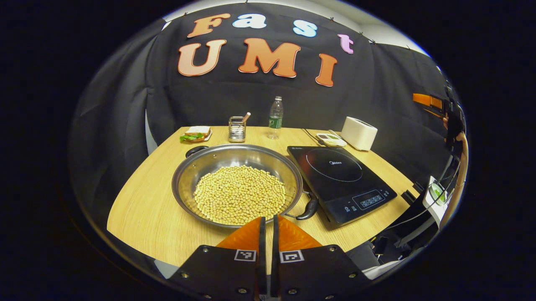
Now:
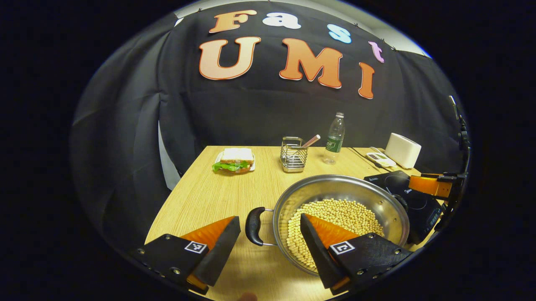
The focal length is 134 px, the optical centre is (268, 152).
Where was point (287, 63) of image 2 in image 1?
[246, 59]
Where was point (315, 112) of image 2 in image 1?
[269, 98]
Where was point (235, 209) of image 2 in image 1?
hidden
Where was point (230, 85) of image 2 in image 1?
[200, 79]
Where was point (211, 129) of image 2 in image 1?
[187, 115]
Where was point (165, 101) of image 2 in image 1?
[151, 94]
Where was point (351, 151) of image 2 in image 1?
[303, 131]
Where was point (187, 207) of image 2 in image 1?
[158, 161]
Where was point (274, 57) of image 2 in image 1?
[236, 55]
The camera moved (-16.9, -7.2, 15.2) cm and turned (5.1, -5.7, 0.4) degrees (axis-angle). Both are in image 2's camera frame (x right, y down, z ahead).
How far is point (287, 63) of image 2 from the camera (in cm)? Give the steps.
In image 1: (246, 59)
Lens distortion: too large to triangulate
Estimated depth: about 53.1 cm
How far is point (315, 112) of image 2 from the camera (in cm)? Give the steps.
In image 1: (269, 98)
Lens distortion: too large to triangulate
Estimated depth: about 67.8 cm
